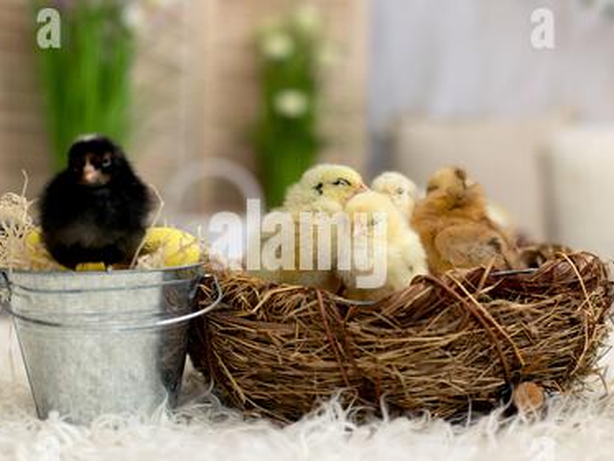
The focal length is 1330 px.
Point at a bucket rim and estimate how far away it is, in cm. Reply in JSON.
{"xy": [99, 270], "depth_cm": 80.5}
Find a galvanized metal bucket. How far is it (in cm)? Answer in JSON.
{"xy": [102, 336], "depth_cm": 81.1}
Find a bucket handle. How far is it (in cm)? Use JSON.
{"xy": [127, 328], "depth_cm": 81.1}
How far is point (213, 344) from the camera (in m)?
0.85
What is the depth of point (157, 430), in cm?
81.0
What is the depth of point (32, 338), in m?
0.83
